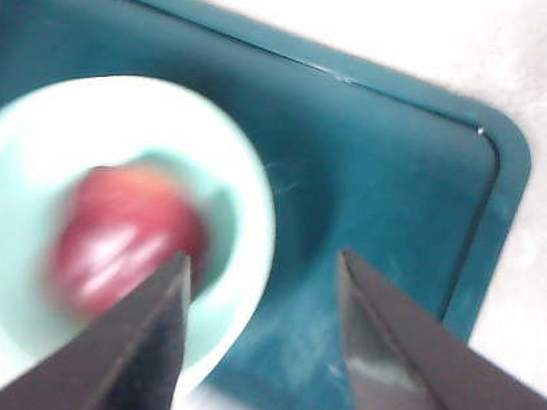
- Which way along the image's horizontal axis does the dark tray @ x=389, y=166 need to go to meet the plum? Reply with left or right.
= left
- Would you say the teal bowl @ x=0, y=197 is to the left of my fingertips? (Y/N)
= Y
- do the fingertips undershoot the dark tray @ x=389, y=166 when the gripper goes 22 cm forward? (Y/N)
= N
